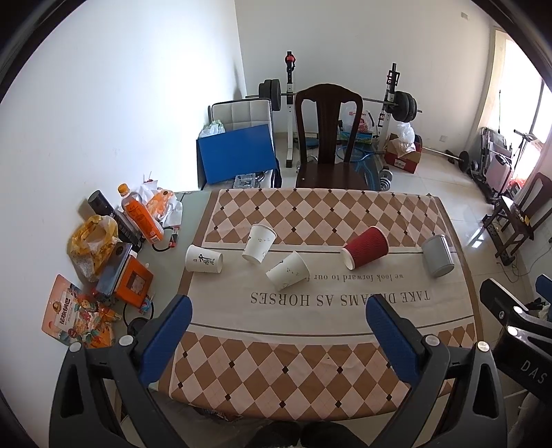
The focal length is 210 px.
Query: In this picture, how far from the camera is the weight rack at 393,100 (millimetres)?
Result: 1506
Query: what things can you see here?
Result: cups, a patterned tablecloth, wooden chairs, a barbell, an orange bottle, plastic bags
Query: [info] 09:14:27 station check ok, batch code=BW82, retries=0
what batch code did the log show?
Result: BW82
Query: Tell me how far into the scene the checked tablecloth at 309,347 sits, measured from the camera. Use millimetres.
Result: 418
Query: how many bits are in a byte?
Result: eight
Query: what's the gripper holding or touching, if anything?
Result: it doesn't seem to be holding anything.
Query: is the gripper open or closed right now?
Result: it's open, with its black fingers spread apart.
